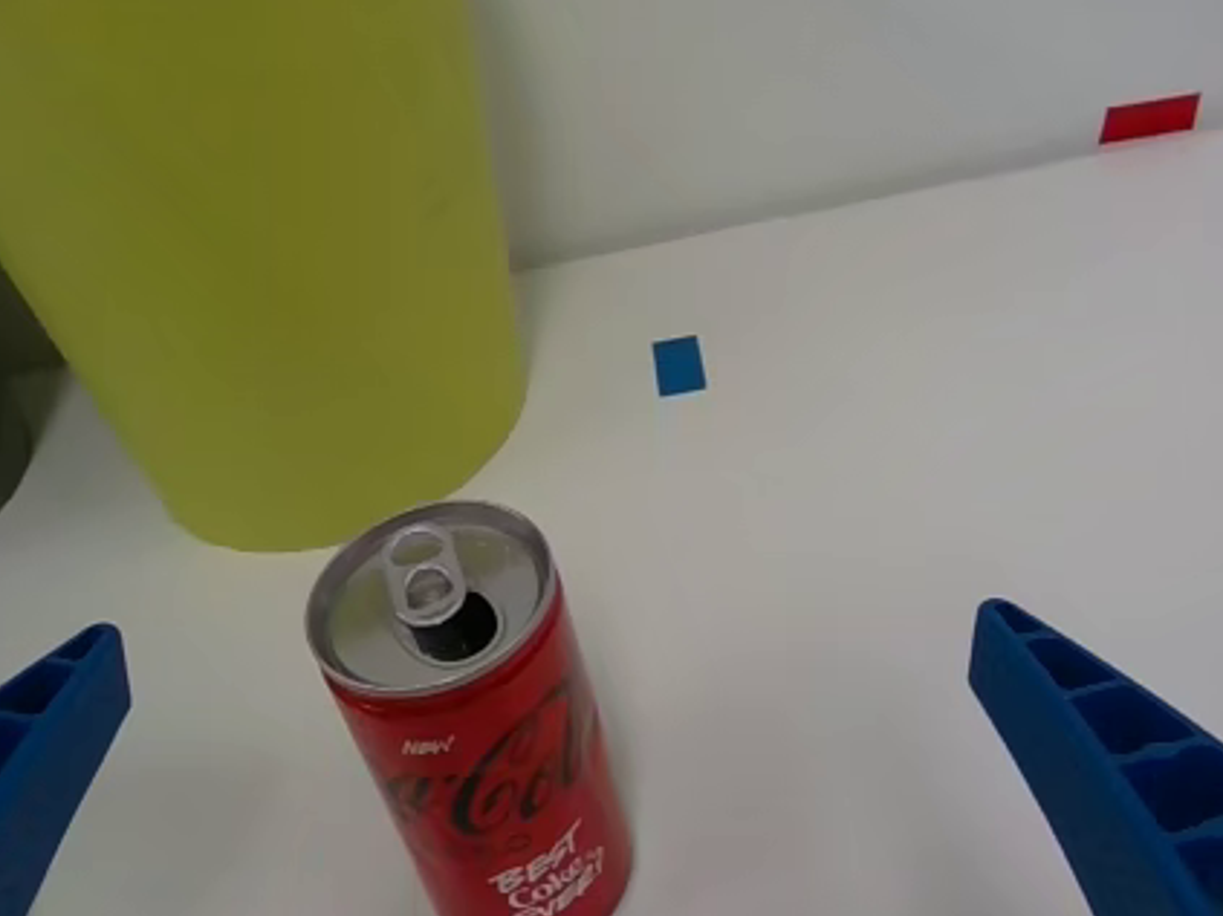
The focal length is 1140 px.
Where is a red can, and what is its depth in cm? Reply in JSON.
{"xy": [475, 729], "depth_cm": 21.9}
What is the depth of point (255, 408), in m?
0.371
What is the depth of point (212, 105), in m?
0.308
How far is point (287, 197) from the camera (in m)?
0.333
